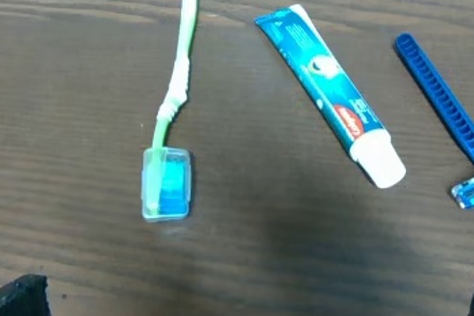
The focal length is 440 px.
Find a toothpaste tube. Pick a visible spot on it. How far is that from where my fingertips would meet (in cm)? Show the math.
Where the fingertips would meet: at (246, 296), depth ≈ 9.5 cm
Toothpaste tube: at (289, 29), depth ≈ 26.9 cm
Ahead = object depth - fingertip depth = 26.9 - 9.5 = 17.4 cm
Right of the fingertips ≈ 2.5 cm
Down from the fingertips ≈ -10.1 cm
Straight-line distance = √(ahead² + right² + down²) = √(17.4² + 2.5² + (-10.1)²) = 20.3 cm
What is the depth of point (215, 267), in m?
0.204
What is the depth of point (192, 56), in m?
0.281
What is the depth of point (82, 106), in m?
0.259
